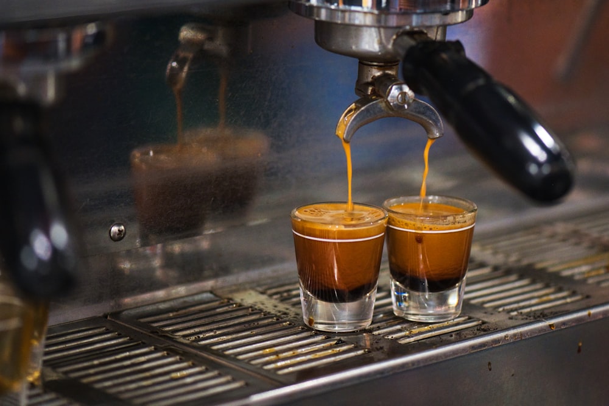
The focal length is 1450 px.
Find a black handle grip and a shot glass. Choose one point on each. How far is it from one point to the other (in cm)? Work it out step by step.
Black handle grip: pixel (490, 119), depth ≈ 61.6 cm
Shot glass: pixel (338, 263), depth ≈ 74.4 cm
Difference across the image ≈ 9.1 cm
Depth difference = 74.4 - 61.6 = 12.8 cm
Distance = √(difference across the image² + depth difference²) = √(9.1² + 12.8²) = 15.7 cm
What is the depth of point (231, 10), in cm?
78.0
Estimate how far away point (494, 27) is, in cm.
90.1
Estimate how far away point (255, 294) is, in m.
0.83
